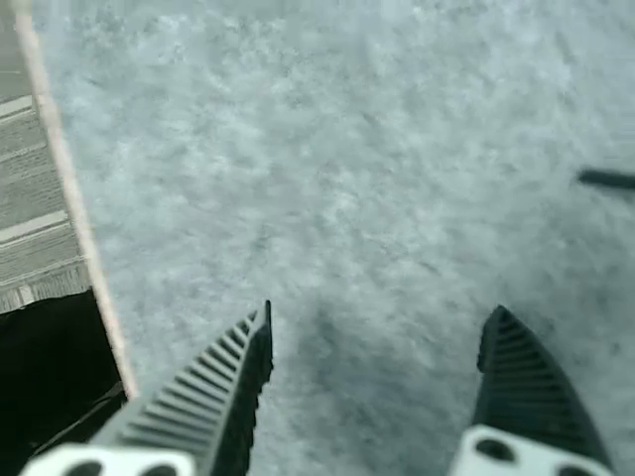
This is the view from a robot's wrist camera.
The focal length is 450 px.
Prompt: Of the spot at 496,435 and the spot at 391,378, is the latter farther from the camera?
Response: Yes

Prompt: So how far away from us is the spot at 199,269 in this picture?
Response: Around 145 mm

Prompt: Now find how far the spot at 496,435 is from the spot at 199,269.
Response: Around 101 mm

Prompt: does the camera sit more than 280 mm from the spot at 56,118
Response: No

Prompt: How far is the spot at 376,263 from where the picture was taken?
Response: Around 140 mm

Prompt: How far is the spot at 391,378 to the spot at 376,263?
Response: Around 37 mm

